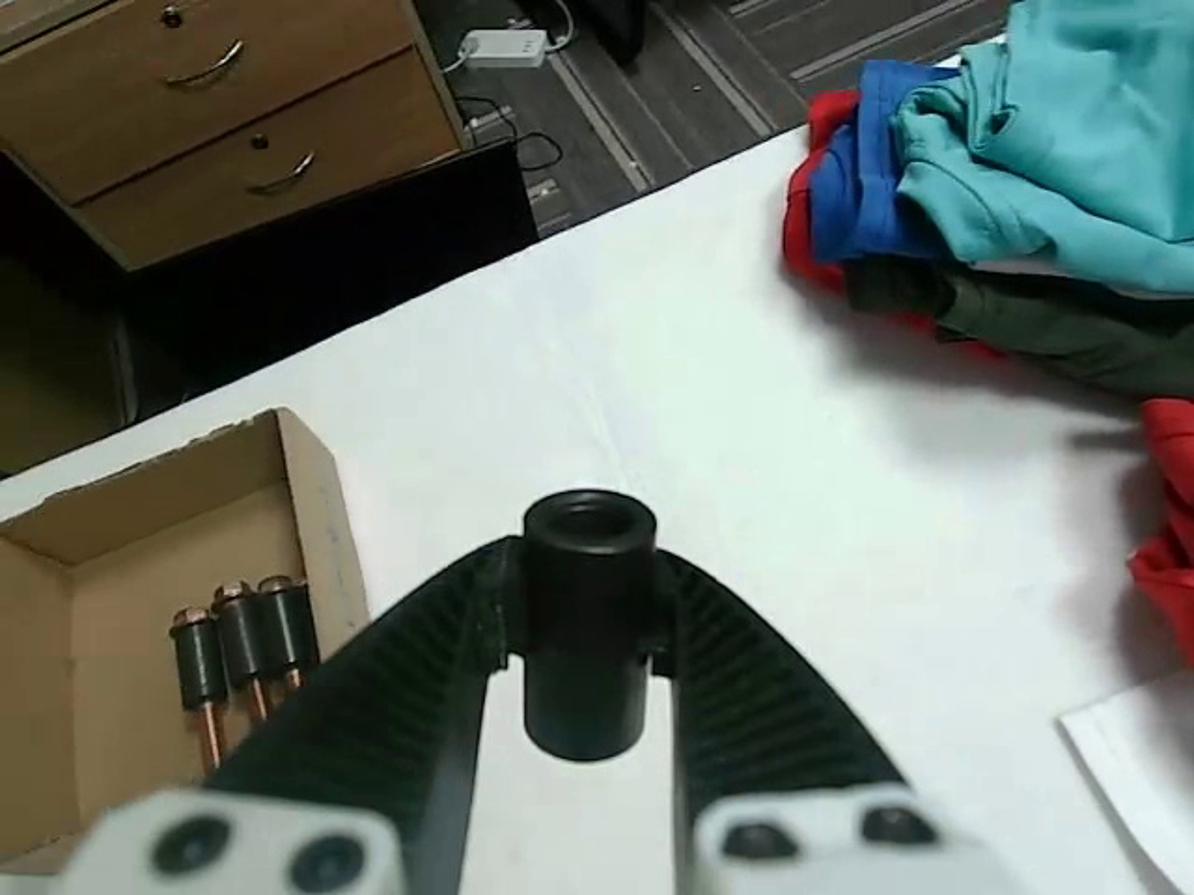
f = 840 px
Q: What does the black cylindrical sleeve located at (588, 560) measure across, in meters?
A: 0.019 m.
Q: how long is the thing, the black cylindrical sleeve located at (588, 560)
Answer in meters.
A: 0.044 m.
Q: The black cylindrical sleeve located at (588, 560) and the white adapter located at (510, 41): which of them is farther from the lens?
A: The white adapter.
